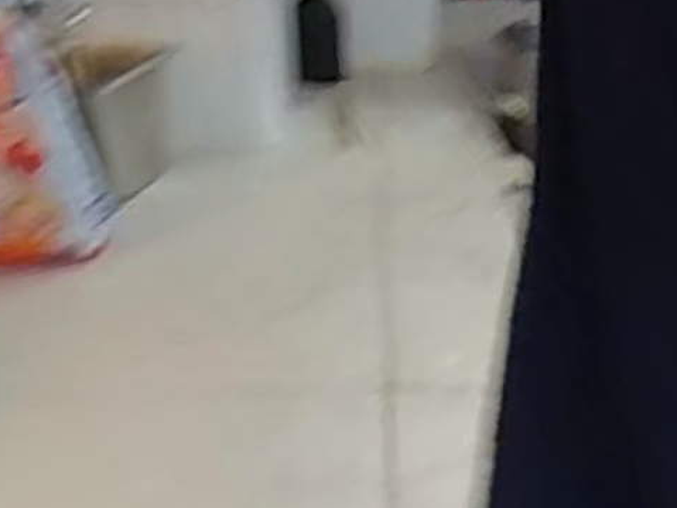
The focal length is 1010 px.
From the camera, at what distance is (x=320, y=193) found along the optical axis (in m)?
1.41

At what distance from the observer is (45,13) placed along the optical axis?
1005 millimetres

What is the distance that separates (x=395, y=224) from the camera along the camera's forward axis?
143.9 centimetres

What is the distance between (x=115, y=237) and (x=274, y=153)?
0.33 metres

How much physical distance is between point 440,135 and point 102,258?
1.946ft

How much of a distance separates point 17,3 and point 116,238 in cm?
25.8

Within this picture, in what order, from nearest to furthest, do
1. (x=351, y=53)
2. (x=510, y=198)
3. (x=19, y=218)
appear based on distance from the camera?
(x=19, y=218) → (x=510, y=198) → (x=351, y=53)

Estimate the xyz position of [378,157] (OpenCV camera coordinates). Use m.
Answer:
(0.056, -0.134, 1.438)

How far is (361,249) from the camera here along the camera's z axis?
1419 millimetres

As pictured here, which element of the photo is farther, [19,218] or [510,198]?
[510,198]

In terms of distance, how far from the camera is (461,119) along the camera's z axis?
1.50 m

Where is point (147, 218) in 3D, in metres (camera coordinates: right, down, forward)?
(-0.214, -0.039, 1.163)

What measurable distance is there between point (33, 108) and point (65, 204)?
108mm

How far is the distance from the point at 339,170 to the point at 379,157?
0.194 ft

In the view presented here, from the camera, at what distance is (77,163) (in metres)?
1.07

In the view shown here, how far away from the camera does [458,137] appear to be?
1.49 meters

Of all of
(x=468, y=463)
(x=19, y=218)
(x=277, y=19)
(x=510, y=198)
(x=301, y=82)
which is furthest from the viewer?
(x=301, y=82)

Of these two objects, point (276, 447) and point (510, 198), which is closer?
point (276, 447)

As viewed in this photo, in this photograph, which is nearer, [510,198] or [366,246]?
[510,198]

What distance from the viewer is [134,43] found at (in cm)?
118.5

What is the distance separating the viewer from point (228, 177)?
4.415 ft

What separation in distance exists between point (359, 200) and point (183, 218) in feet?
0.89

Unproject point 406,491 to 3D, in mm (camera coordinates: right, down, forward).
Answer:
(47, 165, 696)
